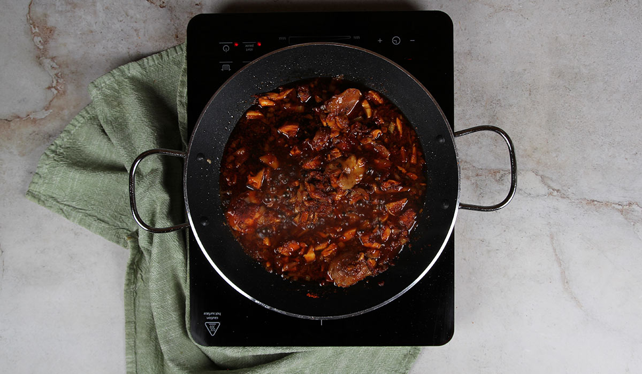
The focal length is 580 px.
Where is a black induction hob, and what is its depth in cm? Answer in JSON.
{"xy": [261, 39], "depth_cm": 61.4}
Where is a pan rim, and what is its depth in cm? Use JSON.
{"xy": [279, 310], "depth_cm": 59.2}
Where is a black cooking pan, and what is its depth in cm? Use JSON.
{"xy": [216, 142], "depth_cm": 59.7}
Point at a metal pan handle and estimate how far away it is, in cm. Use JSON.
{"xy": [511, 169], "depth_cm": 57.9}
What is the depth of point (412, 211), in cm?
59.6
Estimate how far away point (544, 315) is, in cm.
66.8
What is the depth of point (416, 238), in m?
0.602
